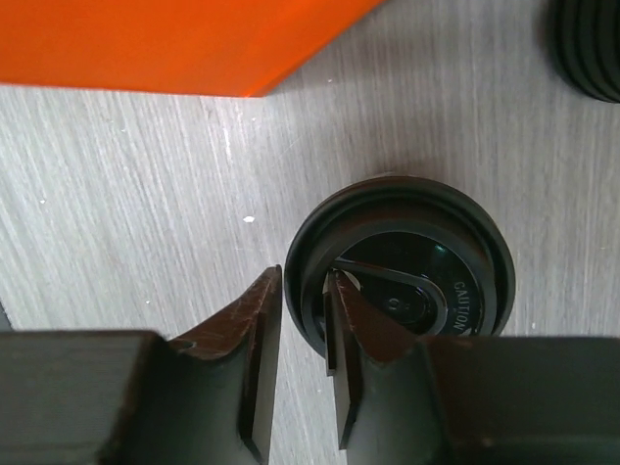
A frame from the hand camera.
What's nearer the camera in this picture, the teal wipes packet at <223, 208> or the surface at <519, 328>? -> I don't see any teal wipes packet in this image.
